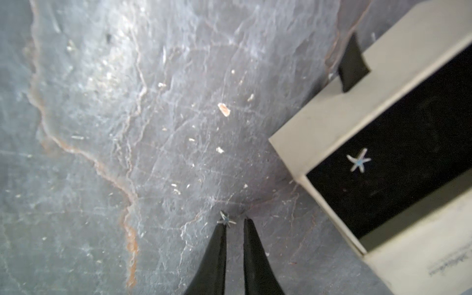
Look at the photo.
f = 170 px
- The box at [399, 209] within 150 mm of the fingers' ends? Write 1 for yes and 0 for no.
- 1
